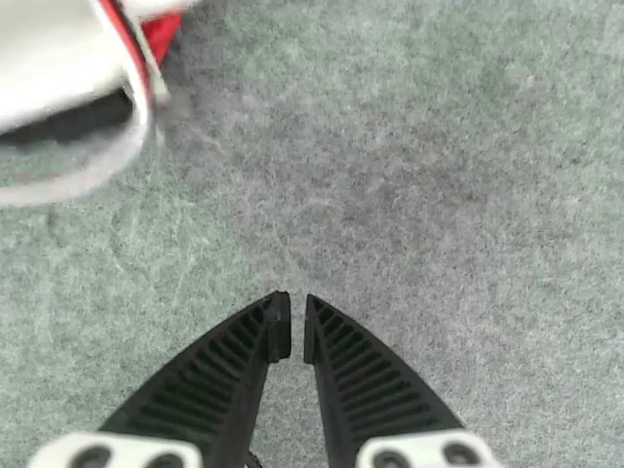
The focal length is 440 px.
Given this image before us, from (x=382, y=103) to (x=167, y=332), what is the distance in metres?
0.138

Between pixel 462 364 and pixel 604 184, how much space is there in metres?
0.111

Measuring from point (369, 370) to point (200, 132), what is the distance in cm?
12.9

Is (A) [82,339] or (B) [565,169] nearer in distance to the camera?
(A) [82,339]

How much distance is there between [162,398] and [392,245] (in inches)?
5.29

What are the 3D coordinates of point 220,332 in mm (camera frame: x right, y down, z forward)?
(-25, 25, 110)

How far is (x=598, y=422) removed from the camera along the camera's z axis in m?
0.229

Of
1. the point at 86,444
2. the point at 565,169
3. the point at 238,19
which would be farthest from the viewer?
the point at 565,169

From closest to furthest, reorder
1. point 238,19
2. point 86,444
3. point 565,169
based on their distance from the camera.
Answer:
point 86,444 < point 238,19 < point 565,169

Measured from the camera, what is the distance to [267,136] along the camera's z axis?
0.189m

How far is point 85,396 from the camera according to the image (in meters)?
0.189

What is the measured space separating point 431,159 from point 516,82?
5.3 cm

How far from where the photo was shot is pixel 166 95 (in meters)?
0.181

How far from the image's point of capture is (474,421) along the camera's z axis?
0.218 m

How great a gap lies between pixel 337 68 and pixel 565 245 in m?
0.138

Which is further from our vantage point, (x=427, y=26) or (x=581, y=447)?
(x=581, y=447)

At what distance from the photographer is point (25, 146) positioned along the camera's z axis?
0.176m

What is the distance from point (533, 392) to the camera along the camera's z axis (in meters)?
0.222

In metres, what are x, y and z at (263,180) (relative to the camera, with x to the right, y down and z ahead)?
(-0.025, -0.023, 0.191)

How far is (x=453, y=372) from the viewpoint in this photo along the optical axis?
0.702 feet

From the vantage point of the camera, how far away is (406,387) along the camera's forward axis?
3.65 inches

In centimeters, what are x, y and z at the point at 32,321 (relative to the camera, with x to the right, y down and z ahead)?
(-12.0, 3.6, 18.3)

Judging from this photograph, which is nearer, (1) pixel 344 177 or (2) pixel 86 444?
(2) pixel 86 444
